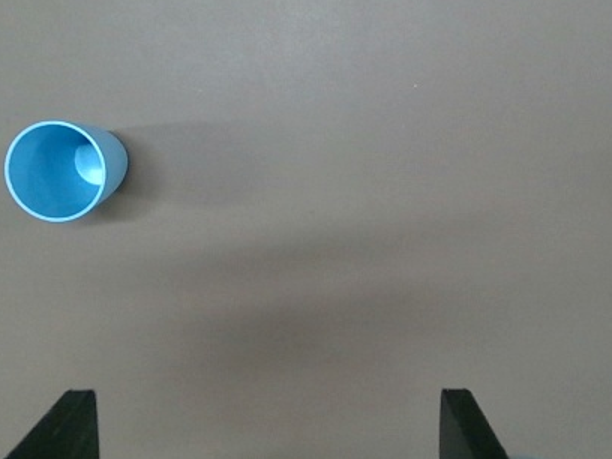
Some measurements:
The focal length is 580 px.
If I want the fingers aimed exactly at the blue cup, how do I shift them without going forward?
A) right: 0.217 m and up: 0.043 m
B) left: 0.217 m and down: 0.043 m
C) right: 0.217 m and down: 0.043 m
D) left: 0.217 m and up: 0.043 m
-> D) left: 0.217 m and up: 0.043 m
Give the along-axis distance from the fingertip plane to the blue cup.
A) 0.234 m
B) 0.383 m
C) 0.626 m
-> B) 0.383 m
